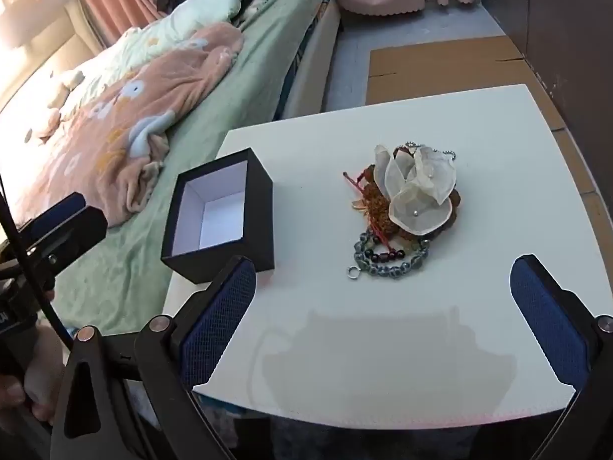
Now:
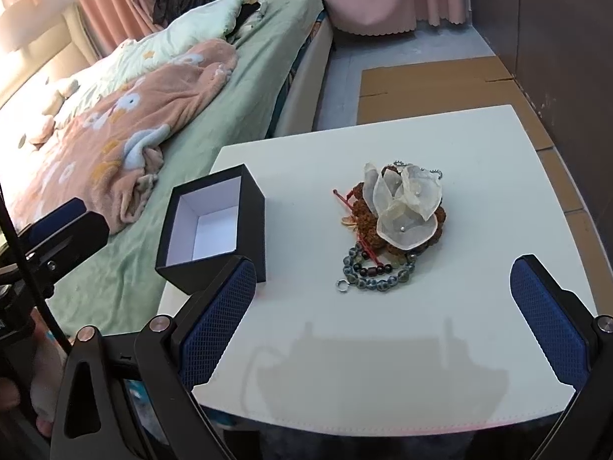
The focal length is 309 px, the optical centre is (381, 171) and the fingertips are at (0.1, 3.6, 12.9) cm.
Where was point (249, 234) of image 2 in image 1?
[256, 221]
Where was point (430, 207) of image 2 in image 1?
[445, 190]
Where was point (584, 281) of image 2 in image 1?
[601, 265]
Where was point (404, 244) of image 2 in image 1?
[418, 229]
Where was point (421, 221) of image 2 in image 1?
[435, 204]
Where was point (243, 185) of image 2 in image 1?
[249, 169]
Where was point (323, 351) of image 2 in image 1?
[332, 339]
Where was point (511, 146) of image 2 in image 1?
[526, 127]
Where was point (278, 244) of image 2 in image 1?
[286, 229]
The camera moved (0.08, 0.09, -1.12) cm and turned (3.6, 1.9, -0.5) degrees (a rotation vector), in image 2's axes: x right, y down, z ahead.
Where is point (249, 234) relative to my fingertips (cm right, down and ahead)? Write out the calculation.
Same point in image 1: (256, 221)
Lens distortion: small
With the camera's turn undone = (256, 221) rotated by (-3.6, -1.9, 0.5) degrees = (242, 241)
Disparity in x = 242 - 249 = -7 px, too small to triangulate
Estimated depth ≈ 27.6 cm
Right of the camera ≈ -12.9 cm
Down from the camera ≈ 6.2 cm
From the fingertips = (right, down, depth) - fingertips = (-12.9, 6.2, 27.6) - (0.1, 3.6, 12.9) = (-13.0, 2.6, 14.7) cm
Would the fingertips close on that exact spot? no
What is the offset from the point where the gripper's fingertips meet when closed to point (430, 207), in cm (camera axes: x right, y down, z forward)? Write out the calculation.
Same point in image 1: (445, 190)
Lens distortion: small
With the camera's turn undone = (445, 190) rotated by (-3.6, -1.9, 0.5) degrees = (434, 210)
Disparity in x = 434 - 430 = 4 px, too small to triangulate
Estimated depth ≈ 26.3 cm
Right of the camera = (x - centre x) · depth / focal length = (430 - 381) · 26.3 / 309 = 4.2 cm
Down from the camera = (y - centre y) · depth / focal length = (207 - 171) · 26.3 / 309 = 3.1 cm
From the fingertips = (right, down, depth) - fingertips = (4.2, 3.1, 26.3) - (0.1, 3.6, 12.9) = (4.1, -0.5, 13.4) cm
Would the fingertips close on that exact spot? no
